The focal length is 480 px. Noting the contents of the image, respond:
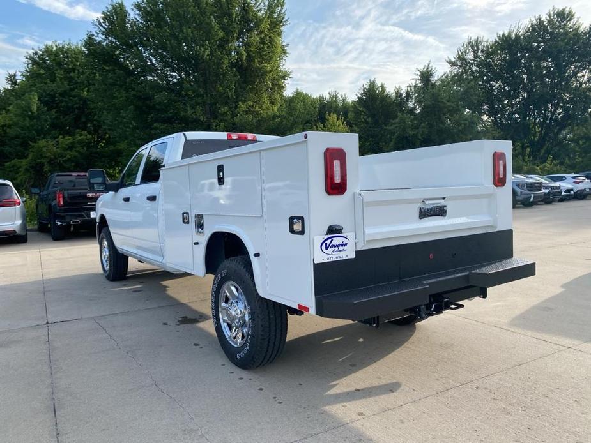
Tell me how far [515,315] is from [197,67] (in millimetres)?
18411

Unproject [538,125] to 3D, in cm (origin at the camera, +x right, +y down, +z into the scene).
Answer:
(2132, -844, 4231)

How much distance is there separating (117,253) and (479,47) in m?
41.6

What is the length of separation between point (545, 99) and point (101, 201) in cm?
4072

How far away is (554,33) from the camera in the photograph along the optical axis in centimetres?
3881

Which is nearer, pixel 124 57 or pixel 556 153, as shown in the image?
pixel 124 57

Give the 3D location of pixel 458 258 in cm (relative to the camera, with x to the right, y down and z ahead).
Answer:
(138, 31, 409)

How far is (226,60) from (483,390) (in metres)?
19.3

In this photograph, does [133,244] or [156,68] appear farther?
[156,68]

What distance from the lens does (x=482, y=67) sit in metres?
41.3

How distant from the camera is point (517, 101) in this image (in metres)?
41.2

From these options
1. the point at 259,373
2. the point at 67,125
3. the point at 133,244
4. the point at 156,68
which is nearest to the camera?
the point at 259,373

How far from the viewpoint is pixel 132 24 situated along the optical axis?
20.8 meters

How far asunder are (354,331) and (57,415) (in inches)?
113

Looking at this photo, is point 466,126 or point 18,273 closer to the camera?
point 18,273

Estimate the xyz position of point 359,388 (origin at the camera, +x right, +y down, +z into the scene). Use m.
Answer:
(0.50, 1.30, 3.74)

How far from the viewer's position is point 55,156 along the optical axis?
25.2 metres

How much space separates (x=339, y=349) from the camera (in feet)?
15.1

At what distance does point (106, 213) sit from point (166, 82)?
47.2 ft

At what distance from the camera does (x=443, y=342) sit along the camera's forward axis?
468 cm

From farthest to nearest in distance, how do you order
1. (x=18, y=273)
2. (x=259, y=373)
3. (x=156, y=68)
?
1. (x=156, y=68)
2. (x=18, y=273)
3. (x=259, y=373)

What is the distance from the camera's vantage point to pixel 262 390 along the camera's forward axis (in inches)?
147

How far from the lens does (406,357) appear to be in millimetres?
4332
